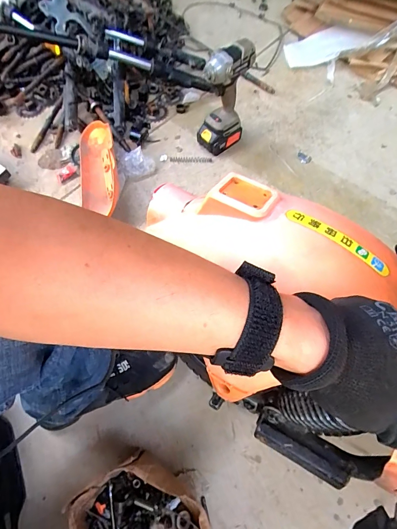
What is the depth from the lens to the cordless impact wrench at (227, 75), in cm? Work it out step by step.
Opposite edges: (239, 39), (217, 155)
Physical span across the line of sight ≈ 30.1 cm
Span in pixels = √((239 - 217)² + (155 - 39)²) = 118 px
Focal length ≈ 310 px
Depth = focal length × physical span / span in pixels = 310 × 30.1 / 118 = 79.1 cm
